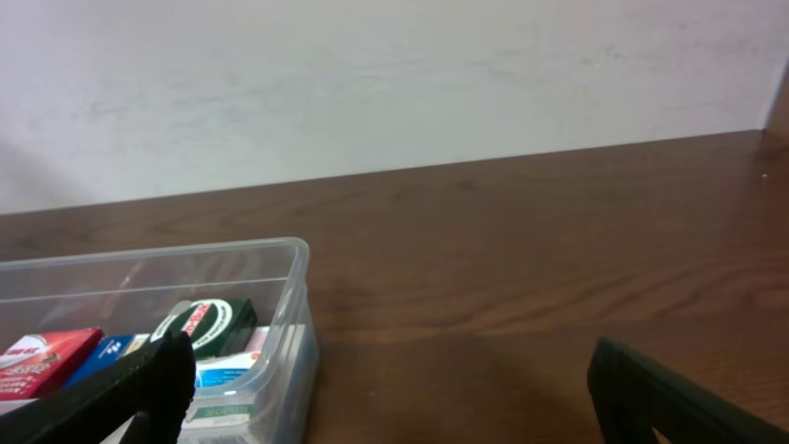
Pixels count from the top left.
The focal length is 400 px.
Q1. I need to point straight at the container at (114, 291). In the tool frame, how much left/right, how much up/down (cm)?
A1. It's 22.1 centimetres left and 11.1 centimetres down.

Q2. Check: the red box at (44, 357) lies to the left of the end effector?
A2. Yes

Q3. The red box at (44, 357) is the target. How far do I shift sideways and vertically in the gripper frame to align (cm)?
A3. You'd move 25.9 centimetres left and 14.5 centimetres down.

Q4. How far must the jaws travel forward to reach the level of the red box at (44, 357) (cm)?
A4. The red box at (44, 357): 15.3 centimetres.

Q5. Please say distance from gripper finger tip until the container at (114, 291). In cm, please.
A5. Looks like 31.2 centimetres.

